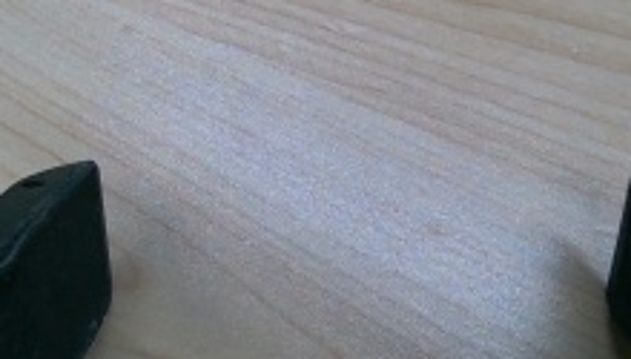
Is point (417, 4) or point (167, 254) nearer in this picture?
point (167, 254)

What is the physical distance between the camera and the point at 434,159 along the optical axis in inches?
4.42

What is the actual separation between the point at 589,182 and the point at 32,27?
0.364 ft

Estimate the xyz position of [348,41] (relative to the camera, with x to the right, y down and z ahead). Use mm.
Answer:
(6, -27, 124)

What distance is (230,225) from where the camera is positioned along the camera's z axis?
0.11m

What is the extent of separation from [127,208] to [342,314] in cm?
4.1

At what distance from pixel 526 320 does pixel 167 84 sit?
0.250 feet

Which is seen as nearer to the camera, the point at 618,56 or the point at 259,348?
the point at 259,348

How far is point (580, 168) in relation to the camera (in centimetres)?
11.2

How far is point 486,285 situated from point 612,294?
19 millimetres

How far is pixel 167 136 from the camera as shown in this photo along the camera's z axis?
11.4cm

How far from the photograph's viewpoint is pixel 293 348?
0.319 feet

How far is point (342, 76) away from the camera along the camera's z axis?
0.12 meters

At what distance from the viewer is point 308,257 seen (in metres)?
0.10

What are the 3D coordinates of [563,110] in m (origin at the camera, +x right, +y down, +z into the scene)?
(0.046, -0.013, 0.117)

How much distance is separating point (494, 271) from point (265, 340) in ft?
0.13

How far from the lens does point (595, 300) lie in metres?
0.10

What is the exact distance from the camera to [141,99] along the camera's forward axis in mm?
117

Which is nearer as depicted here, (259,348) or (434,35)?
(259,348)

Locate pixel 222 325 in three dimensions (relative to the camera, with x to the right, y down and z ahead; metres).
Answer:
(-0.015, 0.023, 0.099)

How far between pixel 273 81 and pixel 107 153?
1.32 inches
